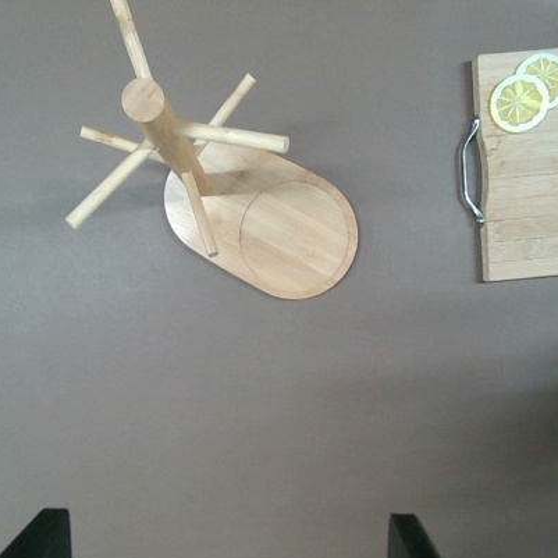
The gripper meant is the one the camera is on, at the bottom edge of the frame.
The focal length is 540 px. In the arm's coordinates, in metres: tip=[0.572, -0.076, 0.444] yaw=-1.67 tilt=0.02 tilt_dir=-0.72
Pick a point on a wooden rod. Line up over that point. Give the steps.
Wooden rod: at (187, 177)
Going straight down, the gripper lands at: (252, 365)
Error right in the picture ≈ -0.050 m
Error up in the picture ≈ 0.178 m
Picture right, in the arm's axes = (cos(yaw), sin(yaw)) = (cos(-1.67), sin(-1.67)) = (-0.099, -0.995)
Picture up, in the arm's axes = (-sin(yaw), cos(yaw)) = (0.995, -0.099)
Move = error right × picture right + error up × picture up = -0.050 × (-0.099, -0.995) + 0.178 × (0.995, -0.099) = (0.182, 0.032) m
Target = tip + move = (0.572, -0.076) + (0.182, 0.032) = (0.754, -0.044) m
Distance to move = √(0.182² + 0.032²) = 0.185 m
Already lined up (within 0.02 m)? 0.185 ≥ 0.02, so no
